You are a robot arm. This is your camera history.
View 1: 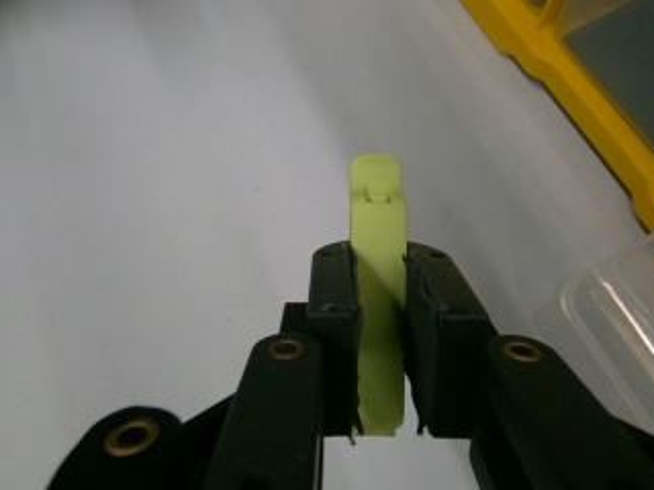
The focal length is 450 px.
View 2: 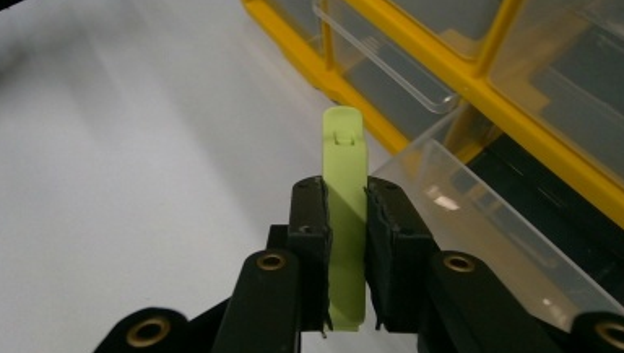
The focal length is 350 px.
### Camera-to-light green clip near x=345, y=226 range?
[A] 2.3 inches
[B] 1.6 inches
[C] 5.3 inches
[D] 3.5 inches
[D] 3.5 inches

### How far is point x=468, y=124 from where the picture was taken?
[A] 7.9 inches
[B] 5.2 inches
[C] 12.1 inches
[A] 7.9 inches

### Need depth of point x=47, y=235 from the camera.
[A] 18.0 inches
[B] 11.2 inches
[B] 11.2 inches

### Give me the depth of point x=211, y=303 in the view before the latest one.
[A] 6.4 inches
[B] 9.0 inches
[B] 9.0 inches

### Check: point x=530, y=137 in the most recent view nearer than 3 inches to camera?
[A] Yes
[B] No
[B] No

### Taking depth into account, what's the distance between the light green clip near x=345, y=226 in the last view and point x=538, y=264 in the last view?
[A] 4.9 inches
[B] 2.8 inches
[A] 4.9 inches

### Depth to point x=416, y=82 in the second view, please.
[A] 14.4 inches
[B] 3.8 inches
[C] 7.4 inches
[C] 7.4 inches

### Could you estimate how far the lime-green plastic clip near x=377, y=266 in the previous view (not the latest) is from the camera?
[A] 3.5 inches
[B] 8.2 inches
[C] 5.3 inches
[A] 3.5 inches

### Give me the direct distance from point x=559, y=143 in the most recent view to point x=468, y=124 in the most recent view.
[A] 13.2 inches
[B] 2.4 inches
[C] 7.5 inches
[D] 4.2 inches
[B] 2.4 inches

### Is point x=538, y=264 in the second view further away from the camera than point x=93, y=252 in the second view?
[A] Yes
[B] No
[B] No

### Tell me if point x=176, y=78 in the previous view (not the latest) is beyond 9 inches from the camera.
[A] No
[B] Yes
[B] Yes

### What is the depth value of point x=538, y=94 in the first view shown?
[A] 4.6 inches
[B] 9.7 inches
[B] 9.7 inches

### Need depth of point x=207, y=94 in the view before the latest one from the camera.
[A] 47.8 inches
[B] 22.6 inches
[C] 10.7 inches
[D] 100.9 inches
[C] 10.7 inches

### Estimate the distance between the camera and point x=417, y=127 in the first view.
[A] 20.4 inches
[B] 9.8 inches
[B] 9.8 inches

